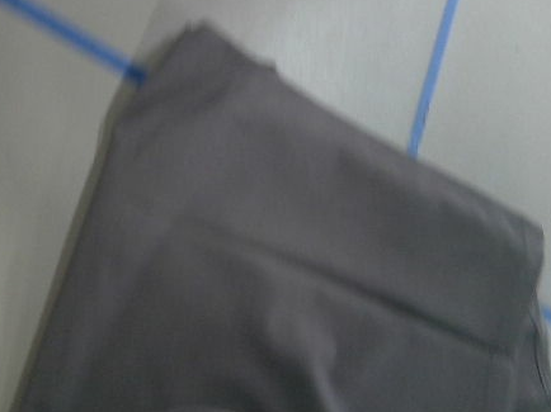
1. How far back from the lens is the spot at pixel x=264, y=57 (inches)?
About 14.4 inches
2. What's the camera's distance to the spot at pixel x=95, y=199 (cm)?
About 30.4 centimetres
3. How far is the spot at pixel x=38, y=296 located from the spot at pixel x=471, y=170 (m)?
About 0.314 metres
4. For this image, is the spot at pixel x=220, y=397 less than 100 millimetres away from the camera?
No
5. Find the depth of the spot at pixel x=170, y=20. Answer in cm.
About 33.5 centimetres
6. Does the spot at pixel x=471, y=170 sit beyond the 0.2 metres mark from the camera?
Yes
